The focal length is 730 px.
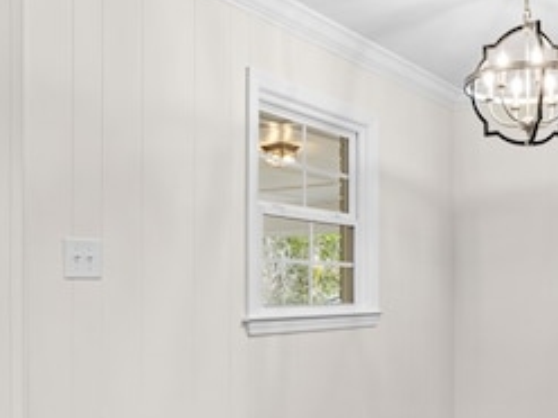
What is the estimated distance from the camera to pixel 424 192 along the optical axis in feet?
14.2

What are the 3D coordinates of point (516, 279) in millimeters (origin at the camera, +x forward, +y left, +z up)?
(4295, -1453, -425)

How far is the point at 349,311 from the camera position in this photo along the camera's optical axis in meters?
3.65

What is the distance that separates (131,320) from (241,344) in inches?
22.2

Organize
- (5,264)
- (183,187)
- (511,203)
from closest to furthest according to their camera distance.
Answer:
(5,264)
(183,187)
(511,203)

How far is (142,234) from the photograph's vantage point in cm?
272

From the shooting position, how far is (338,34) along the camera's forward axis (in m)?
3.68

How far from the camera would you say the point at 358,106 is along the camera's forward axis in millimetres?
3847

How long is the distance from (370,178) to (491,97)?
1236mm

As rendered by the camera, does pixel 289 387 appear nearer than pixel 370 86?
Yes

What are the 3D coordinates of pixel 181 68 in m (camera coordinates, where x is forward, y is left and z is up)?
(2.94, 0.34, 0.51)

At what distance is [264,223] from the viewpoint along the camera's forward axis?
336 centimetres

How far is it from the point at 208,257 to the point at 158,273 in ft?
0.81

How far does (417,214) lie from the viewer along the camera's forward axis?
14.0 feet

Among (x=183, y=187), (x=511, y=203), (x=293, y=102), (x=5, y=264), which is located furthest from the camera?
(x=511, y=203)

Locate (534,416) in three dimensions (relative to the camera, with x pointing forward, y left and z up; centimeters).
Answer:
(412, -154, -125)

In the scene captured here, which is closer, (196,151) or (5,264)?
(5,264)

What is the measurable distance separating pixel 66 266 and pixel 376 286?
183 centimetres

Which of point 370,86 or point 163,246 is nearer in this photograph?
point 163,246

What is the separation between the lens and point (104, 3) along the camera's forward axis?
2.71 meters

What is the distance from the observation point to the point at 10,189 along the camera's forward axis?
2.43 meters

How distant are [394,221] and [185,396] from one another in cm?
174

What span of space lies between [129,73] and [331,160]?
1.34m
